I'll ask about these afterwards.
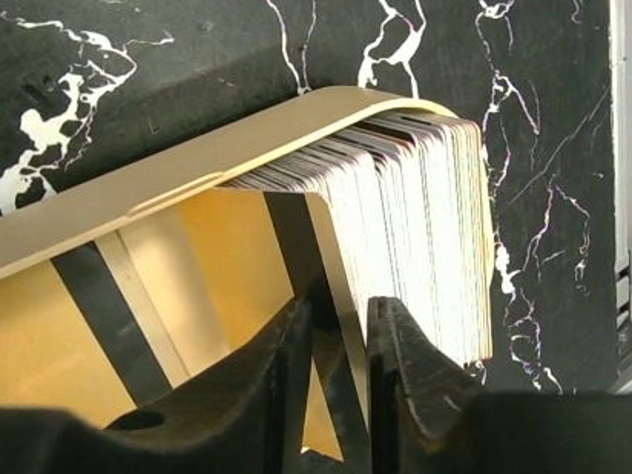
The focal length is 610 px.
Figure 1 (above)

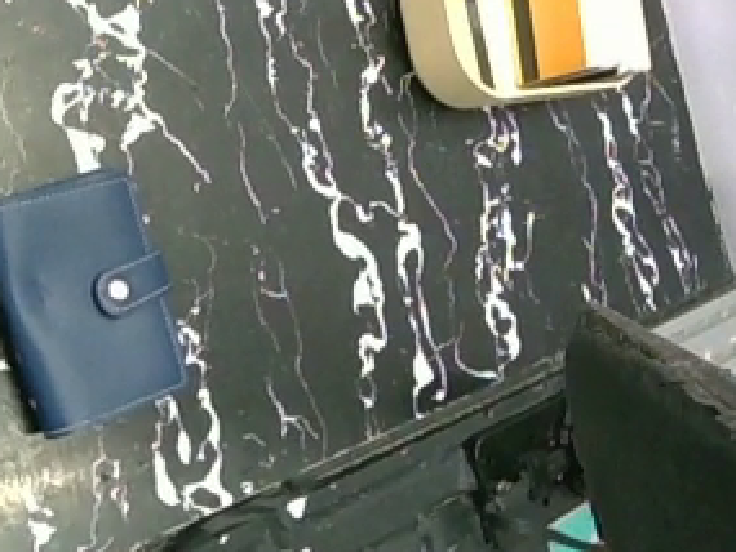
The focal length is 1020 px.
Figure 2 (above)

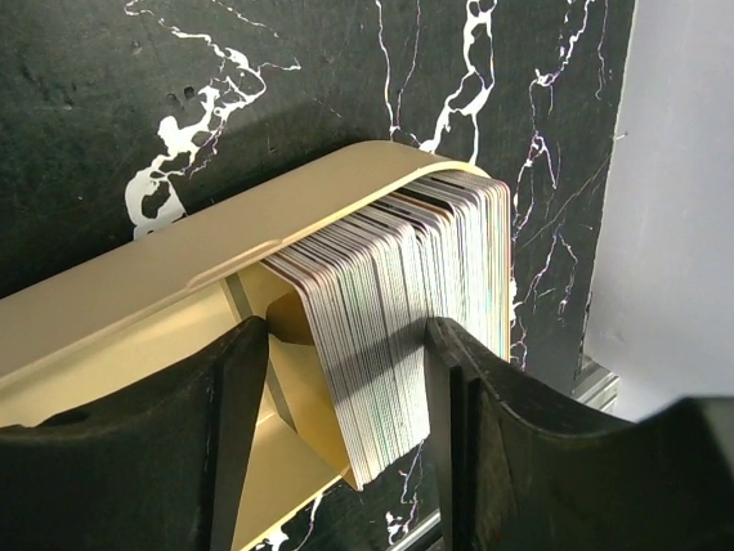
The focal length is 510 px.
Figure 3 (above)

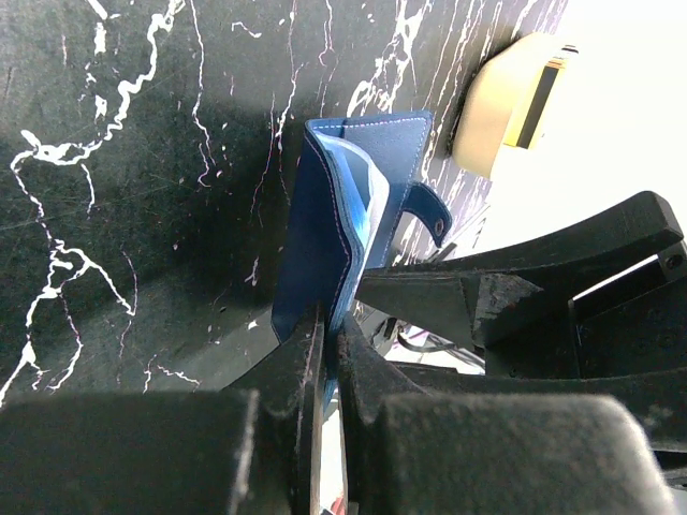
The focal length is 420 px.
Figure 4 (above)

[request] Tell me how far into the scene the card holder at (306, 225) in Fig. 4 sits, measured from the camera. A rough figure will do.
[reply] It's about 15 centimeters away.
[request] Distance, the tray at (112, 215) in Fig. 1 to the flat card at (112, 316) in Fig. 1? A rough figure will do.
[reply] They're about 6 centimeters apart.
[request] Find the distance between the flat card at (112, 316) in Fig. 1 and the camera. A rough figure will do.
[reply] Looks like 19 centimeters.
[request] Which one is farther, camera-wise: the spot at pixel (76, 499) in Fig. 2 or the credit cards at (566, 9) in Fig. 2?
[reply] I think the credit cards at (566, 9) in Fig. 2.
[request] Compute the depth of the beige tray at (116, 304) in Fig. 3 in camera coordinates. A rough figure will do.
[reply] Close to 11 centimeters.
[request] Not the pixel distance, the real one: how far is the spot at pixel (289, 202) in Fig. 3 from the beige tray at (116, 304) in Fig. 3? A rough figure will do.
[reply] Just about 5 centimeters.
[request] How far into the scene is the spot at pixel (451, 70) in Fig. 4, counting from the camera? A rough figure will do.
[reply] I'd estimate 30 centimeters.
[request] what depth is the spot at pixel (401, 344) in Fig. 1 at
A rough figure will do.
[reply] It's 11 centimeters away.
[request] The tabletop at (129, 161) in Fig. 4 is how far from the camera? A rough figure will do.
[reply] I'd estimate 11 centimeters.
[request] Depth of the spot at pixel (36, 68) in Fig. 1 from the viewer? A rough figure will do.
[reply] I'd say 17 centimeters.
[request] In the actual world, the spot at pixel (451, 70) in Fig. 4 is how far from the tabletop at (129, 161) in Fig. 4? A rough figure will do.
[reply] About 25 centimeters.
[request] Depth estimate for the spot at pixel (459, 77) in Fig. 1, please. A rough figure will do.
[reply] Its depth is about 23 centimeters.
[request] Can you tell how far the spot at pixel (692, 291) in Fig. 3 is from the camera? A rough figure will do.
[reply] About 34 centimeters from the camera.
